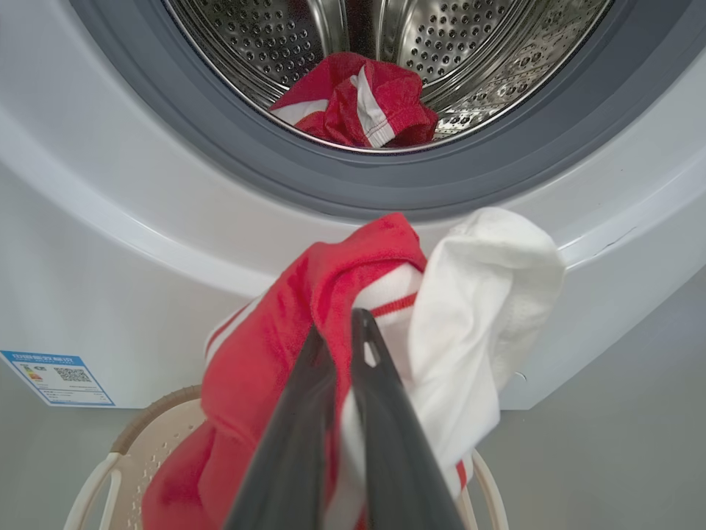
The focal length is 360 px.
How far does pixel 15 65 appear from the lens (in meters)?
0.149

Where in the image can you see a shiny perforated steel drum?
(473,44)

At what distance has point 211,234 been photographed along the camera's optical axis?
0.233m

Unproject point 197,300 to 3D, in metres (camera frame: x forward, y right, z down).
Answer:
(0.254, -0.110, 0.025)

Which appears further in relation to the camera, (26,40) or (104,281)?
(104,281)

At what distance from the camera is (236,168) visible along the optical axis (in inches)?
7.86

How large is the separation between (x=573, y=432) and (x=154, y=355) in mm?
500

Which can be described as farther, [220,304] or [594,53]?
[220,304]

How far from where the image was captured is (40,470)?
33.9 centimetres

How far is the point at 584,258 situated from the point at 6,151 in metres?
0.349

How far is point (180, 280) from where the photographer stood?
0.780 feet

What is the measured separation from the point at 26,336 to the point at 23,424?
161 mm

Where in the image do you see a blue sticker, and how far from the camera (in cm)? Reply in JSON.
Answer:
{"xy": [57, 377], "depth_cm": 32.0}

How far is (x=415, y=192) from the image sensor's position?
0.220 m

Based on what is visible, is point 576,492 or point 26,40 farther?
point 576,492

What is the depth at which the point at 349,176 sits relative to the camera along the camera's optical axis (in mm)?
231

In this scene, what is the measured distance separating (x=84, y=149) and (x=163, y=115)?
49mm

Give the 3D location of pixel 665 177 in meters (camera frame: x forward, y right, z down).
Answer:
(0.216, 0.194, -0.054)

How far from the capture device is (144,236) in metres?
0.221
